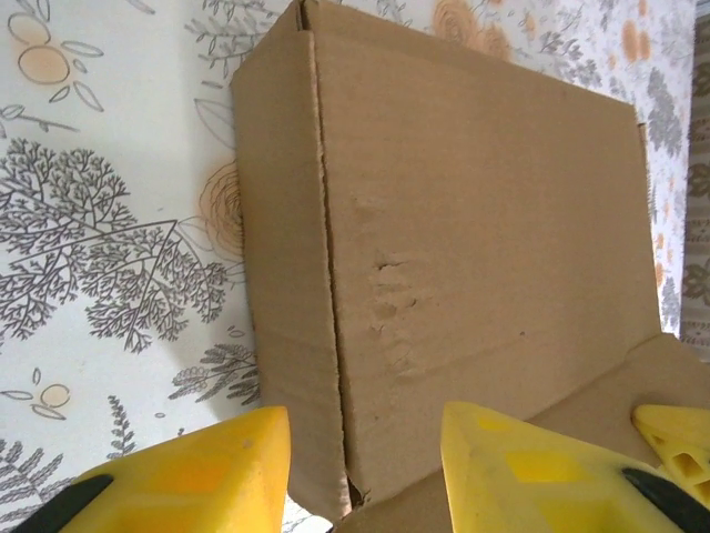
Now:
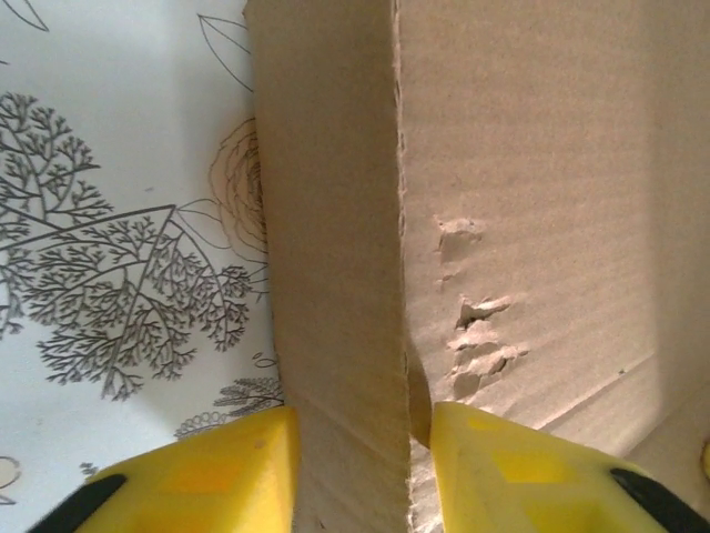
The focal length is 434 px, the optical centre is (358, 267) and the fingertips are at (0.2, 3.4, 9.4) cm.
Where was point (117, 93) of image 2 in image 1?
[142, 148]
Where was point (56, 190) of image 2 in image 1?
[102, 208]
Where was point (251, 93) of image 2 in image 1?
[230, 150]
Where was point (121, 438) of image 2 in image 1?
[136, 380]
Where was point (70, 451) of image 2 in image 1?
[102, 386]
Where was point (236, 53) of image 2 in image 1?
[224, 127]
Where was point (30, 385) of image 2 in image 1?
[79, 337]
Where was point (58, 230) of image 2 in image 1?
[102, 234]
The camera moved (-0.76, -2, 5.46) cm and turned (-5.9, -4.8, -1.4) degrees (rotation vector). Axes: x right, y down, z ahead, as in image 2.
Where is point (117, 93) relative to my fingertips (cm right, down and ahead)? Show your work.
Match in image 1: (142, 148)
Lens distortion: small
Without the rotation = (142, 148) rotated by (5.9, 4.8, 1.4) degrees = (183, 99)
Disparity in x = 183 - 117 = 66 px
Pixels from centre = 183 - 358 = -175 px
Depth = (focal length × move right - pixels from centre × move ahead) / disparity = (434 × (-0.76) - (-175) × 5.46) / 66 = (-329.84 - (-955.5)) / 66 = 625.66 / 66 = 9.5 cm
Right of the camera = (x - centre x) × depth / focal length = (117 - 358) × 9.5 / 434 = -5.3 cm
Down from the camera = (y - centre y) × depth / focal length = (93 - 267) × 9.5 / 434 = -3.8 cm
From the fingertips = (right, down, depth) - fingertips = (-5.3, -3.8, 9.5) - (0.2, 3.4, 9.4) = (-5.5, -7.2, 0.1) cm
Would the fingertips close on that exact spot? no
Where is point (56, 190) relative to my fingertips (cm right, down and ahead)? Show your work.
Match in image 1: (102, 208)
Lens distortion: small
Without the rotation = (102, 208) rotated by (5.9, 4.8, 1.4) degrees = (146, 160)
Disparity in x = 146 - 56 = 90 px
Pixels from centre = 146 - 358 = -212 px
Depth = (focal length × move right - pixels from centre × move ahead) / disparity = (434 × (-0.76) - (-212) × 5.46) / 90 = (-329.84 - (-1157.52)) / 90 = 827.68 / 90 = 9.2 cm
Right of the camera = (x - centre x) × depth / focal length = (56 - 358) × 9.2 / 434 = -6.4 cm
Down from the camera = (y - centre y) × depth / focal length = (190 - 267) × 9.2 / 434 = -1.6 cm
From the fingertips = (right, down, depth) - fingertips = (-6.4, -1.6, 9.2) - (0.2, 3.4, 9.4) = (-6.6, -5.0, -0.2) cm
Would the fingertips close on that exact spot? no
